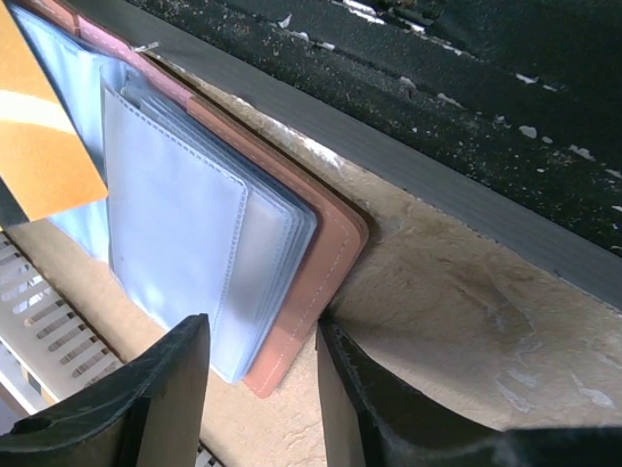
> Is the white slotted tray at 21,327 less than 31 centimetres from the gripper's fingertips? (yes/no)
yes
